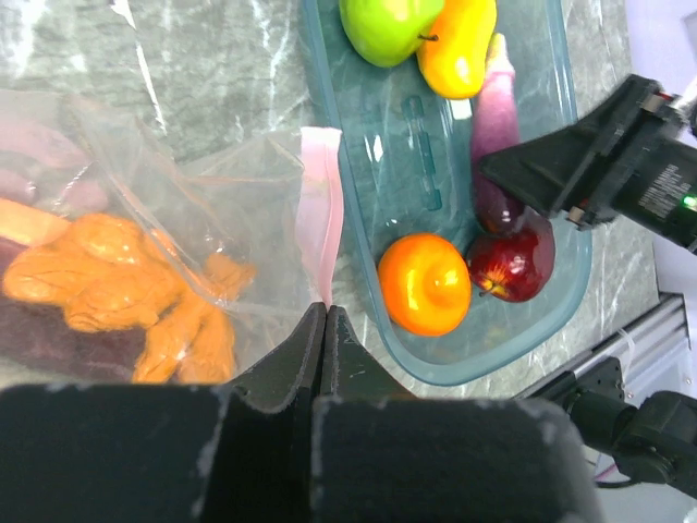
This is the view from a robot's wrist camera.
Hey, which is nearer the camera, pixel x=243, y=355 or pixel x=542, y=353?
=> pixel x=243, y=355
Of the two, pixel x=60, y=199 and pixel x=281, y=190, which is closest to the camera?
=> pixel x=60, y=199
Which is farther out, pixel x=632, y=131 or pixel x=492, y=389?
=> pixel x=492, y=389
